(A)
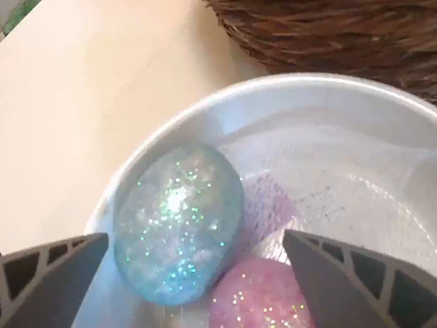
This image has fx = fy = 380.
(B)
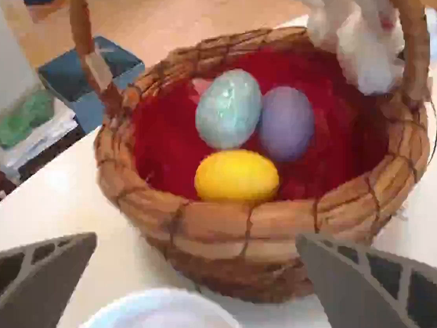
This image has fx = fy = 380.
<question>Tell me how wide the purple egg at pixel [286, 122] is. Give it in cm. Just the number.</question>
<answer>3.7</answer>
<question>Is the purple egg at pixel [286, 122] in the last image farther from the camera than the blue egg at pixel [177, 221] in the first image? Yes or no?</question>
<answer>yes</answer>
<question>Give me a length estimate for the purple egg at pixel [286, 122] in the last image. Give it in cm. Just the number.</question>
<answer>5.2</answer>
